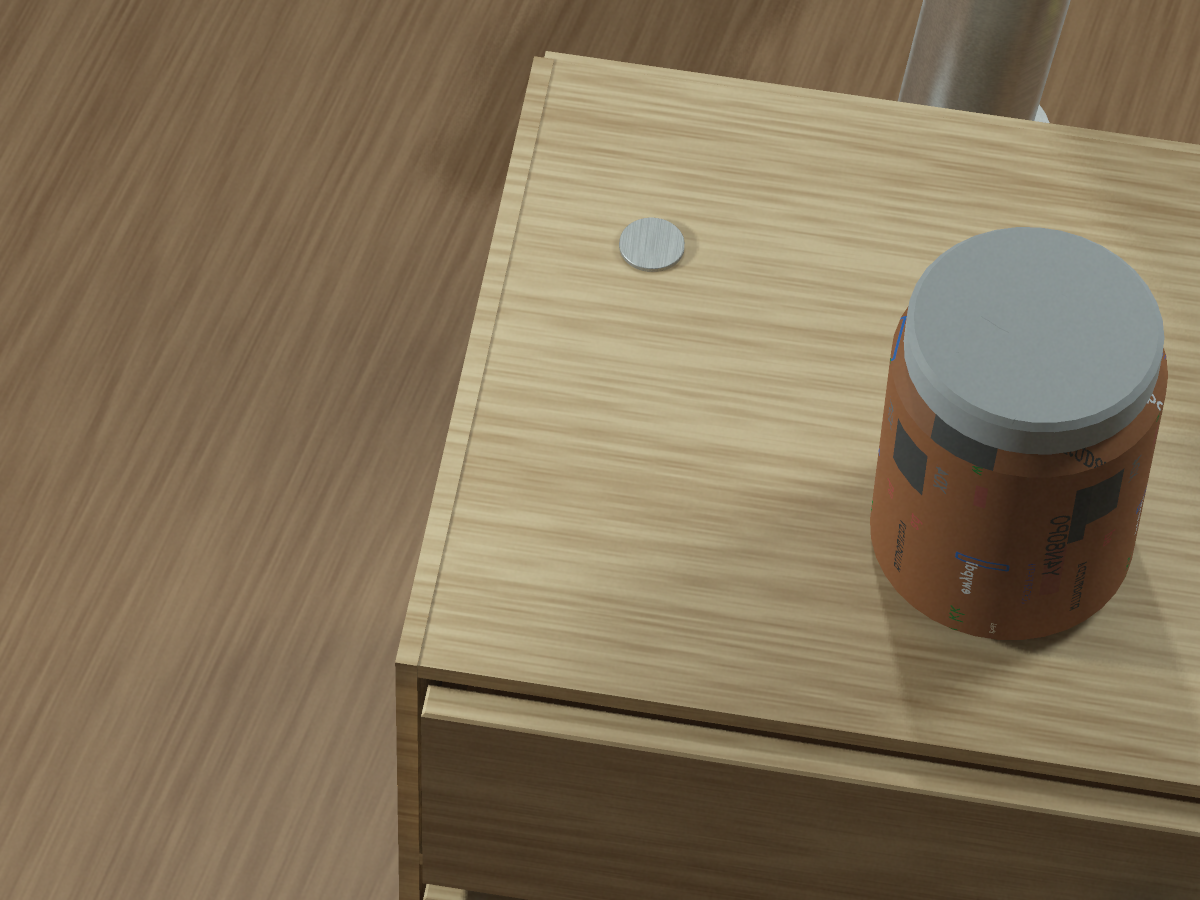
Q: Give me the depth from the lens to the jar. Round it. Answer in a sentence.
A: Relative to the camera, the jar sits at a depth of 5 ft.
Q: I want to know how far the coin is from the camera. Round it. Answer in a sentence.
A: The camera's distance to the coin comes out to 5 ft.
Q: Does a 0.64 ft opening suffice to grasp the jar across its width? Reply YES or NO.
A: YES.
